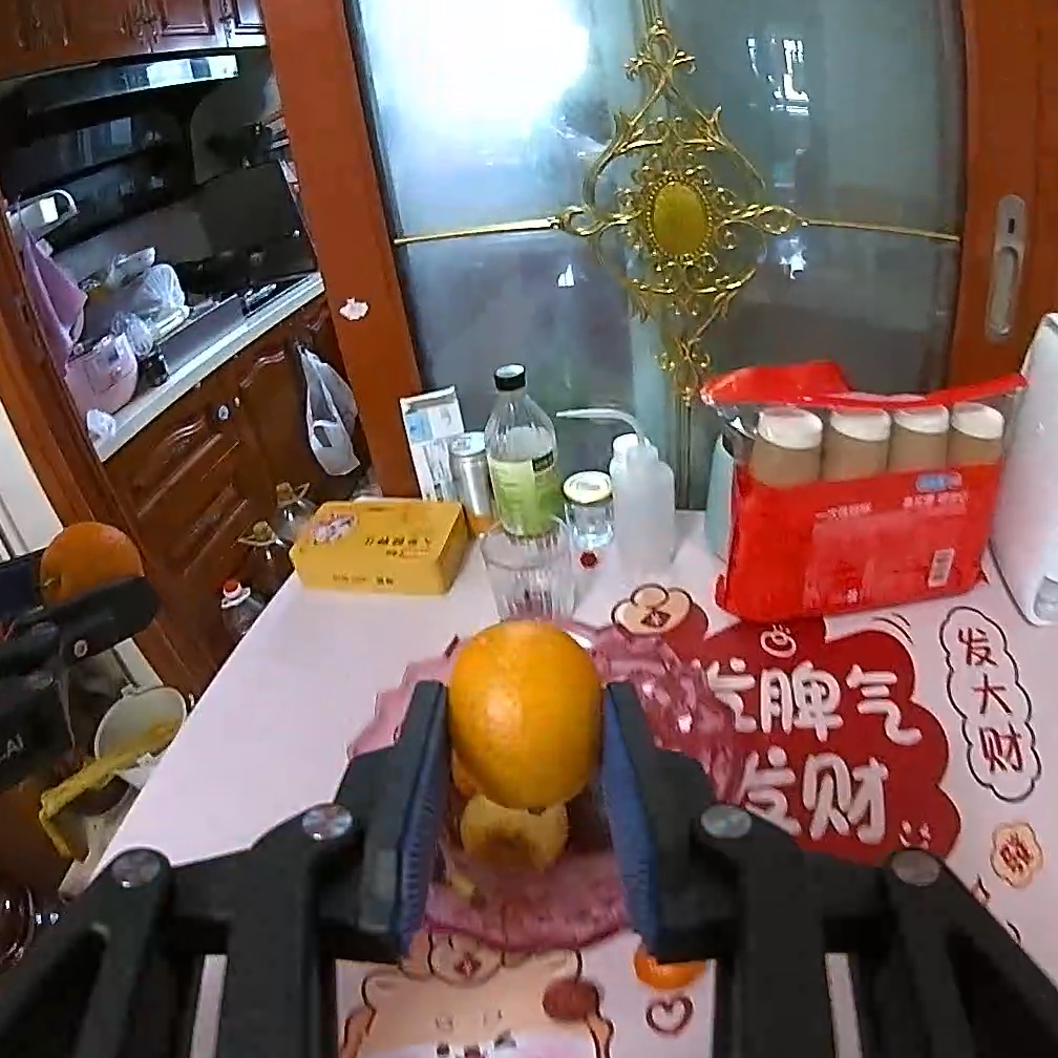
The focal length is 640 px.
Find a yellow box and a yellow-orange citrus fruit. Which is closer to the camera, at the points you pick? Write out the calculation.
Yellow box: pixel (360, 545), depth ~ 68.0 cm
Yellow-orange citrus fruit: pixel (523, 688), depth ~ 11.1 cm
Depths: 11.1 < 68.0
Answer: yellow-orange citrus fruit
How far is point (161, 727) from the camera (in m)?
1.319
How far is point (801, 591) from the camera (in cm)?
54.3
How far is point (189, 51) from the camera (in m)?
1.310
